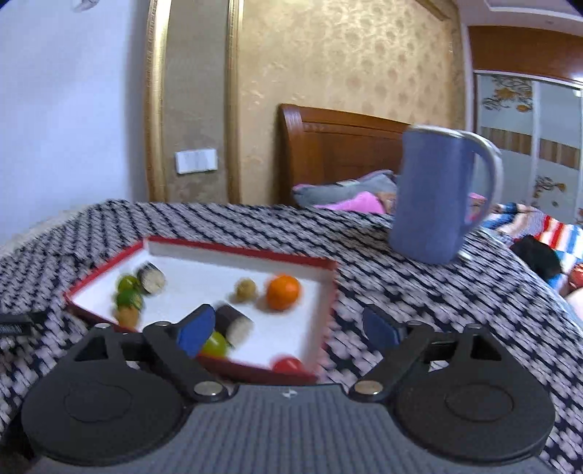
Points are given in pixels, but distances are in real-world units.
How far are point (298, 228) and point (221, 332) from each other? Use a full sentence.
The estimated distance from point (221, 332) to point (298, 228) is 35.0 cm.
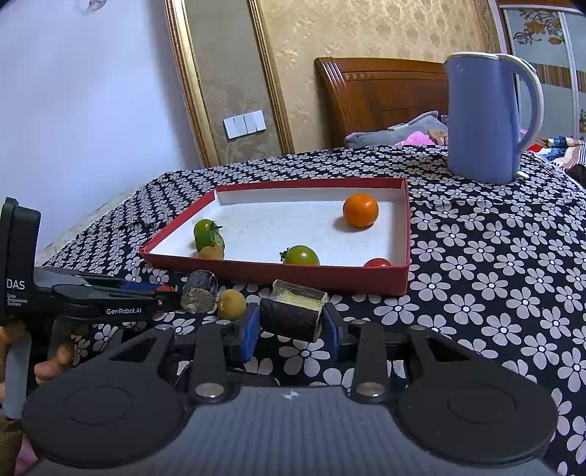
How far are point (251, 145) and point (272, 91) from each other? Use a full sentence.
The estimated distance from point (272, 91) to point (251, 145) is 26.4 cm.
